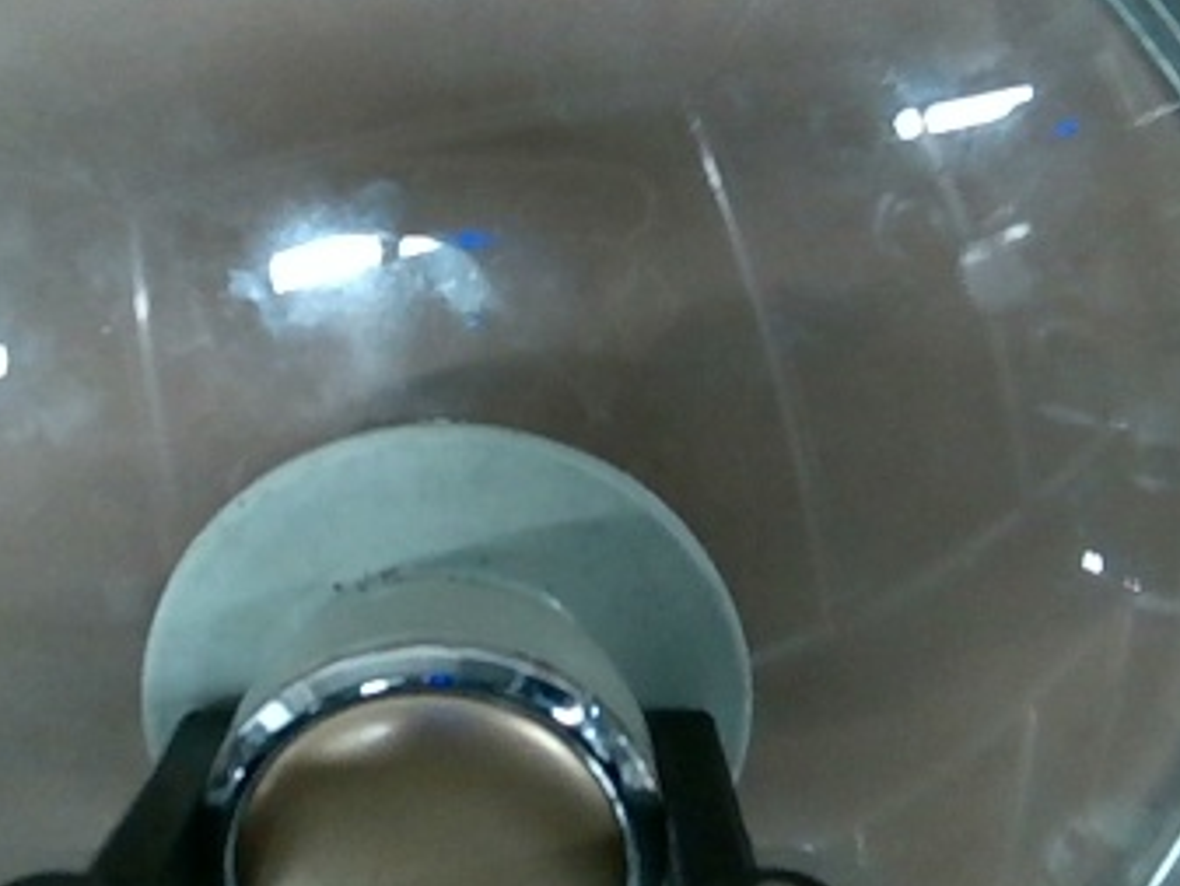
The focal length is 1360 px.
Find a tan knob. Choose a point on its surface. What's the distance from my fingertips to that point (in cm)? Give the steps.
Where the fingertips would meet: pixel (444, 784), depth ≈ 16.4 cm
Tan knob: pixel (428, 852), depth ≈ 12.9 cm
Forward = object depth − fingertip depth = 12.9 − 16.4 = -3.5 cm
Right of the fingertips ≈ 0.1 cm
Down from the fingertips ≈ -0.7 cm
Straight-line distance = √(forward² + right² + down²) = √((-3.5)² + 0.1² + (-0.7)²) = 3.6 cm
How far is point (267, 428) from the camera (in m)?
0.181
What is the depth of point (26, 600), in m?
0.188
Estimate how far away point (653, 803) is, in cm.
13.1
